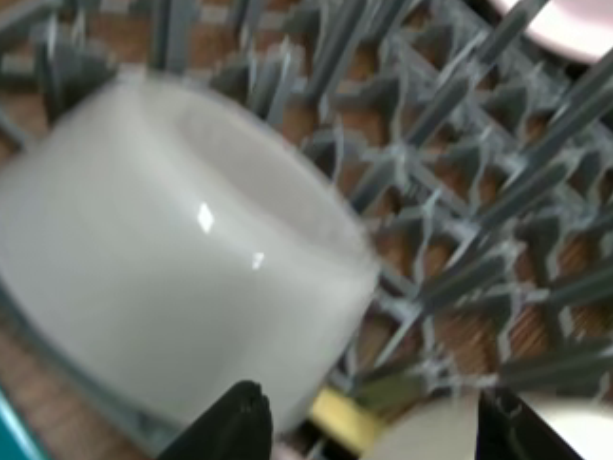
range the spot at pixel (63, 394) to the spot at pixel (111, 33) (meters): 0.161
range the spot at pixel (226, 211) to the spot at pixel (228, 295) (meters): 0.020
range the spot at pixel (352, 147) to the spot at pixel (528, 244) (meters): 0.104
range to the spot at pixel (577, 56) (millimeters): 319
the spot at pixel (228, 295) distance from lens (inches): 5.8
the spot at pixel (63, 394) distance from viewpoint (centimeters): 24.8
